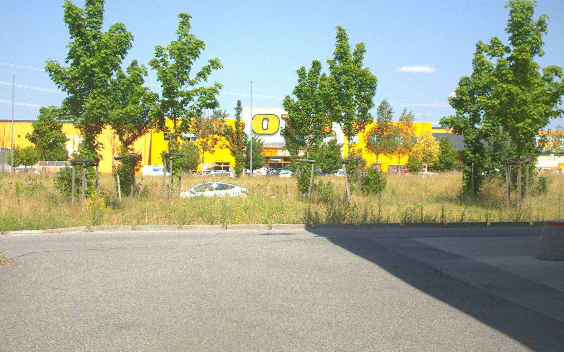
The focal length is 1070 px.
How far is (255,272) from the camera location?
15.3 meters

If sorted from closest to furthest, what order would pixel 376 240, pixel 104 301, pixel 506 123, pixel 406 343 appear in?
pixel 406 343, pixel 104 301, pixel 376 240, pixel 506 123

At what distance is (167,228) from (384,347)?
1763 centimetres

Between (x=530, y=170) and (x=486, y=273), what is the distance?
1670 centimetres

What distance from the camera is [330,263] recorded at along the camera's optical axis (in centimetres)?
1665

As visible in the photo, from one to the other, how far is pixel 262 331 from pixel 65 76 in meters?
22.1

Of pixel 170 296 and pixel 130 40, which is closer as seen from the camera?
pixel 170 296

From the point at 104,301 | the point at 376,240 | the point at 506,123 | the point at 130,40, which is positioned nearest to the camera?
the point at 104,301

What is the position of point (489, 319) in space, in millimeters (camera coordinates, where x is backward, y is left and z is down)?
(-10657, -2063, 1417)

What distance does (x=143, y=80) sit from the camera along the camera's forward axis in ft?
99.7

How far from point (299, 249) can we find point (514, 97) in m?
17.4

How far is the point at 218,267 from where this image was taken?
625 inches

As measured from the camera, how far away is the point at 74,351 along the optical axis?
8.81m

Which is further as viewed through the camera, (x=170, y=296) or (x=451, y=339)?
(x=170, y=296)

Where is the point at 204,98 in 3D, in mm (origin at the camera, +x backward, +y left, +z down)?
(-34346, 2497, -2471)

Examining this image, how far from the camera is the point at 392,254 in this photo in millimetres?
18429

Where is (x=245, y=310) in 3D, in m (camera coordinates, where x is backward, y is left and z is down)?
(-11.26, 0.39, 1.40)

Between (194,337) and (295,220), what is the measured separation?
1777cm

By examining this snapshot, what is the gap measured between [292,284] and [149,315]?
3270mm

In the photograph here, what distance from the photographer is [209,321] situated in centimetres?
1039

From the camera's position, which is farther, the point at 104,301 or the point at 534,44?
the point at 534,44

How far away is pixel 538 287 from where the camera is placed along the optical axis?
1375 centimetres

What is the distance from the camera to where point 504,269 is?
1588 centimetres
